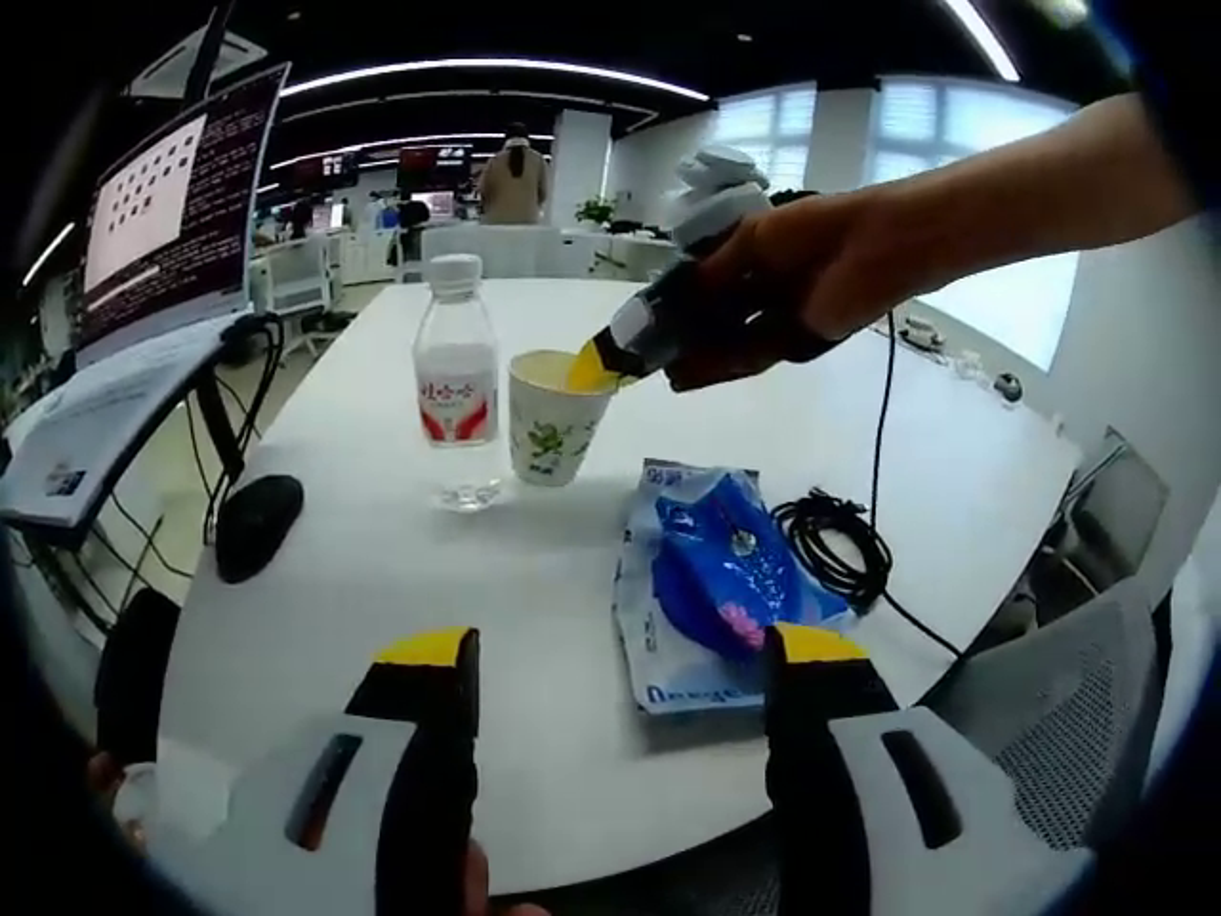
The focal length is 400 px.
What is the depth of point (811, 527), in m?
0.284
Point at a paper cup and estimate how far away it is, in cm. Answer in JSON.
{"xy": [554, 420], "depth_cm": 26.1}
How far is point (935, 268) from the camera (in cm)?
12.3
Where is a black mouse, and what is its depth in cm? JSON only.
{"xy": [277, 491], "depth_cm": 22.5}
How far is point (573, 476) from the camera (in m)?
0.311
